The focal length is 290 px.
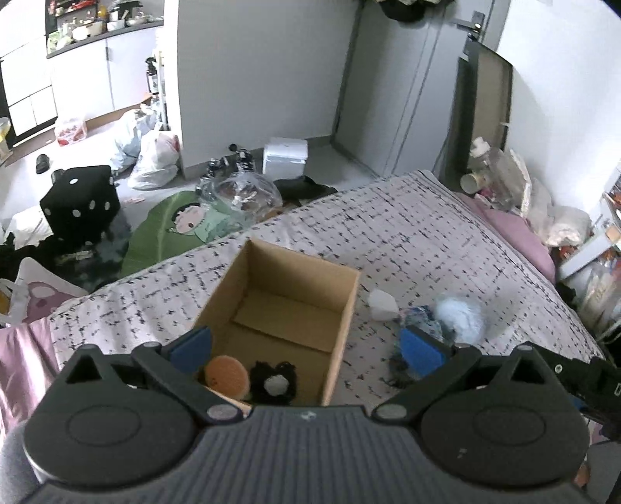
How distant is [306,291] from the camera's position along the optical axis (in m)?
0.40

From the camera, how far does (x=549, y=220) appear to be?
622 mm

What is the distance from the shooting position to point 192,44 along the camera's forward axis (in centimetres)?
85.3

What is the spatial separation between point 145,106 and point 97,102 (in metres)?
0.84

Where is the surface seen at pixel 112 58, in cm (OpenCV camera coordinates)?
(-142.1, -146.5, 135.8)

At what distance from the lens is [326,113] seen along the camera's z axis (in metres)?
1.52

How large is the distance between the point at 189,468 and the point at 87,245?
49.42 inches

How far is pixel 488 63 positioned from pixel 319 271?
838 millimetres

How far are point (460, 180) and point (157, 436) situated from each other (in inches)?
36.51

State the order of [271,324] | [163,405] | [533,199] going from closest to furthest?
[163,405] → [271,324] → [533,199]

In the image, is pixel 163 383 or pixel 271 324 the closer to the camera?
pixel 163 383

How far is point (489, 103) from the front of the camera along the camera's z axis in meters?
0.71

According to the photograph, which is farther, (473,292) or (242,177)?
(242,177)

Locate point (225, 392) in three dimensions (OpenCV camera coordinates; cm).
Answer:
(-8.9, 14.7, 28.6)

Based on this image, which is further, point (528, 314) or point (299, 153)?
point (299, 153)

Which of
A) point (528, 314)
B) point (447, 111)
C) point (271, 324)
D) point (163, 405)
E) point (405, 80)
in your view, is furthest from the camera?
point (405, 80)

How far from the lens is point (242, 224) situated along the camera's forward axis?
1.12 m

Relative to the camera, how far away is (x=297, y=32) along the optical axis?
1.05 meters

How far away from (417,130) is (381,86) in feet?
1.00

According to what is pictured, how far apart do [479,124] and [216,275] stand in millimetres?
840

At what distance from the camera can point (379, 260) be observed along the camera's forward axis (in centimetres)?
49.5

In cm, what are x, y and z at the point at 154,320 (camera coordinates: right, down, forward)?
(-21.4, 8.7, 36.0)

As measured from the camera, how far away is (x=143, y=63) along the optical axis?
154.5cm
